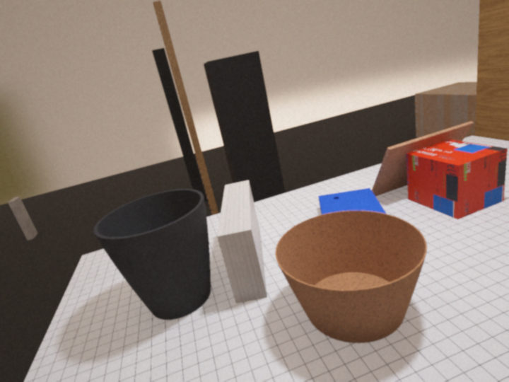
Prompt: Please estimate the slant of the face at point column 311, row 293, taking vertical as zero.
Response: 14°

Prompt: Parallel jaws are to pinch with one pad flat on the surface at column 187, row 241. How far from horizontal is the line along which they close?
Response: 9°

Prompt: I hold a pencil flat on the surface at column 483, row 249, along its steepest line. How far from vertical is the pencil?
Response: 90°

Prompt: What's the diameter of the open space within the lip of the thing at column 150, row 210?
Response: 9.3 cm

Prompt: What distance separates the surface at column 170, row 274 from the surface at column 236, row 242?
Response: 6.1 cm

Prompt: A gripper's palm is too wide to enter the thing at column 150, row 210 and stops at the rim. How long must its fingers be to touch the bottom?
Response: 9.5 cm

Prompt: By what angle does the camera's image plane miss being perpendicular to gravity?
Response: 70°

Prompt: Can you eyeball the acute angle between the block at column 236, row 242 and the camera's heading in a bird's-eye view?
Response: 2°

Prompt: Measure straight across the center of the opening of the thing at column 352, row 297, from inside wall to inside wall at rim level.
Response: 10.8 cm

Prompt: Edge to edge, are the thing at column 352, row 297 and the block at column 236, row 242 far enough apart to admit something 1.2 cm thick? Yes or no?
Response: Yes

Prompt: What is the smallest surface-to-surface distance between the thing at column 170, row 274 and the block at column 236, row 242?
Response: 1.1 cm

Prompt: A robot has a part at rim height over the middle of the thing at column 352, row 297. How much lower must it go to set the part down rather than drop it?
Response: 5.7 cm

